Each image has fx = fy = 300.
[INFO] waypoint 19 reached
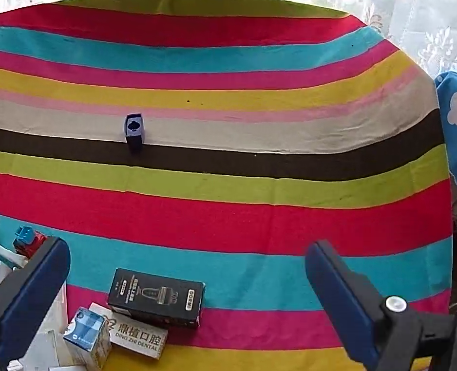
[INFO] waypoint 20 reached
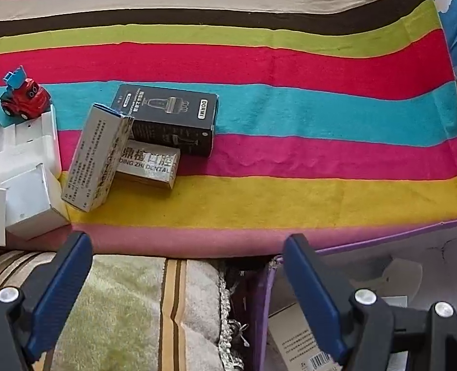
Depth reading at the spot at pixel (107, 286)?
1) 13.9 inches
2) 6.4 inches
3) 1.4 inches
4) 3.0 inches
2
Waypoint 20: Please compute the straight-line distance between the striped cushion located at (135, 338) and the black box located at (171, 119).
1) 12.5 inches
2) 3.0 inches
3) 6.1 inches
3
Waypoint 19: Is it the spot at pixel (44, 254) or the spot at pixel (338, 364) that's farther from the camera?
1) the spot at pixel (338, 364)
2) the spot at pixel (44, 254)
1
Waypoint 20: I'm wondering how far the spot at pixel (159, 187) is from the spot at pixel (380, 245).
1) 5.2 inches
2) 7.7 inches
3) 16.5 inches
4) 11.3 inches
2
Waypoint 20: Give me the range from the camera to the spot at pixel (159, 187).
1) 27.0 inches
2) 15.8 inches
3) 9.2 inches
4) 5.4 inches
3
